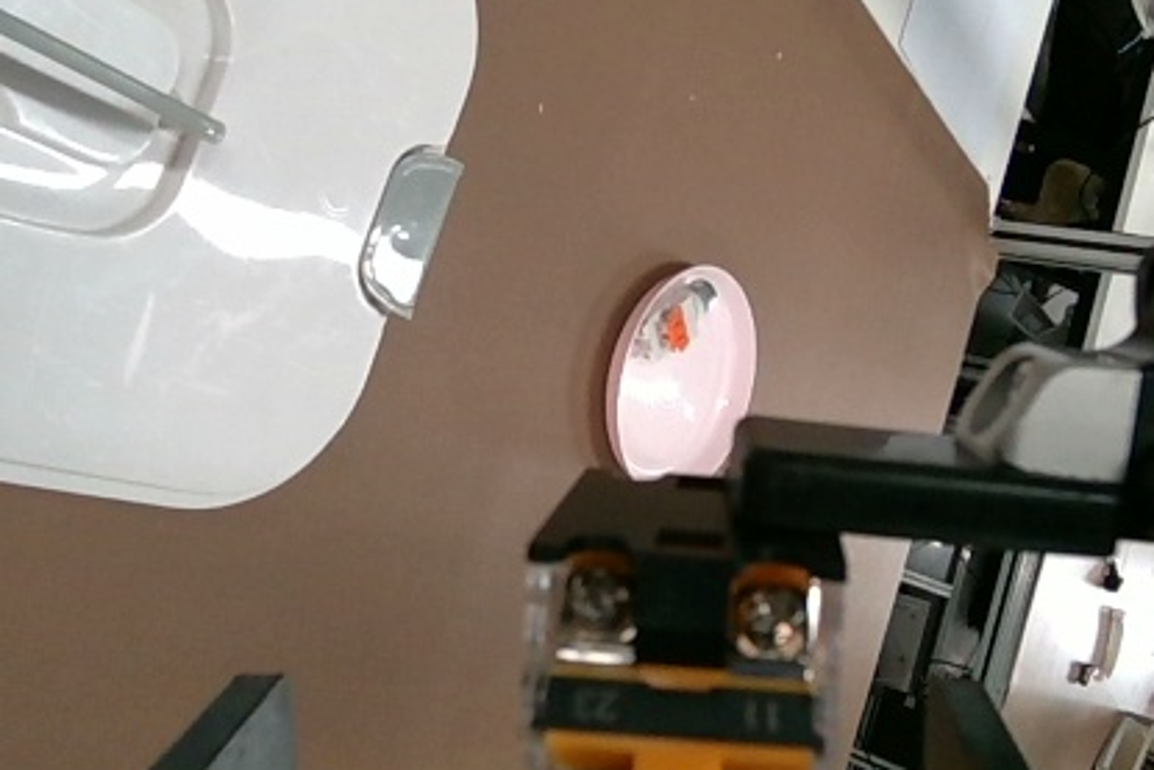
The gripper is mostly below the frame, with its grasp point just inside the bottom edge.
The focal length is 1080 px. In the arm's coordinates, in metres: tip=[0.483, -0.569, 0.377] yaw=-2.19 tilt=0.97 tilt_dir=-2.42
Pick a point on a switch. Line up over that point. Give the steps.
Switch: pixel (668, 751)
Going straight down, the gripper lands at: (608, 738)
Offset right in the image ≈ -0.006 m (measured in the arm's xy plane; from this camera angle, the point appears right of the landing spot)
Offset up in the image ≈ 0.008 m
Image right, in the arm's axes = (cos(yaw), sin(yaw)) = (cos(-2.19), sin(-2.19)) = (-0.580, -0.814)
Image up, in the arm's axes = (-sin(yaw), cos(yaw)) = (0.814, -0.580)
Move = offset right × image right + offset up × image up = -0.006 × (-0.580, -0.814) + 0.008 × (0.814, -0.580) = (0.010, 0.000) m
New position = tip + move = (0.483, -0.569) + (0.010, 0.000) = (0.493, -0.569) m
Distance to move = √(0.010² + 0.000²) = 0.010 m
Lined up to begin with (within 0.02 m)? 0.010 < 0.02, so yes
